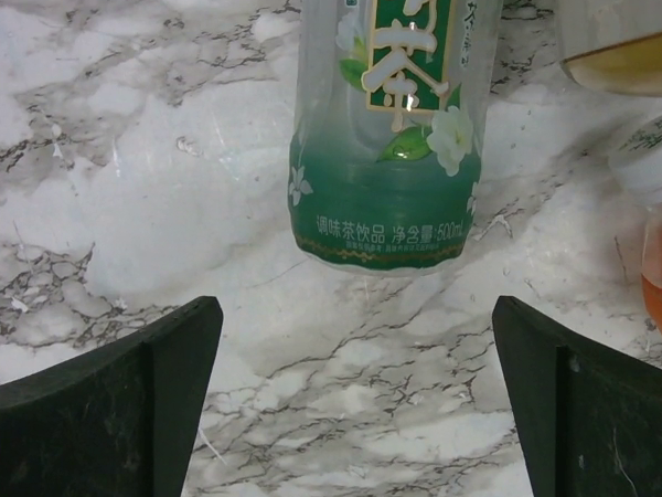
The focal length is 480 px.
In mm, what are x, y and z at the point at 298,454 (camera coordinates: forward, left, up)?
(256, 17, -109)

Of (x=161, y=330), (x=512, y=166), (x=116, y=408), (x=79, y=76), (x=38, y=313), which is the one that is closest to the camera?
(x=116, y=408)

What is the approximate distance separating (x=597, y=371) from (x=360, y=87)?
0.091m

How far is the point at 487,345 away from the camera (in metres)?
0.215

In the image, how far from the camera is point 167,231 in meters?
0.226

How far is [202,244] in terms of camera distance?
22.5cm

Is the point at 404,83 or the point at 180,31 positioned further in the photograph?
the point at 180,31

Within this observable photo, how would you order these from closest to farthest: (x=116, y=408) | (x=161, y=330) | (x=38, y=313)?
(x=116, y=408) → (x=161, y=330) → (x=38, y=313)

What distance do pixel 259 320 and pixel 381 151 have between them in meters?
0.127

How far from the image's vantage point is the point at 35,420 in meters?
0.072

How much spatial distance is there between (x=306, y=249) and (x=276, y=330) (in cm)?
8.9

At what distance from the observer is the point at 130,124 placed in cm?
21.3

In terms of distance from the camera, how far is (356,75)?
0.426ft

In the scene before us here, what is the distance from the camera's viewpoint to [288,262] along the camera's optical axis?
220mm

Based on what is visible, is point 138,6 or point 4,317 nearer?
point 138,6

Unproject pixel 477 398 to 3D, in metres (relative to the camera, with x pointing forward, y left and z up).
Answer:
(0.225, -0.071, -0.072)

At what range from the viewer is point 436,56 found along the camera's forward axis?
0.412 feet

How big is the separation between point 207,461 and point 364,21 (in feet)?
0.785

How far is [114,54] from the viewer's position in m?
0.204

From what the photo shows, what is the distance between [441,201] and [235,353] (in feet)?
0.480

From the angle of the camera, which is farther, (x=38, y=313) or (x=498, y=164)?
(x=38, y=313)

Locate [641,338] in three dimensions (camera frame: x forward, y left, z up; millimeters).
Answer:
(200, -138, -40)

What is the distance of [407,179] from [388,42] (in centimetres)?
3.7
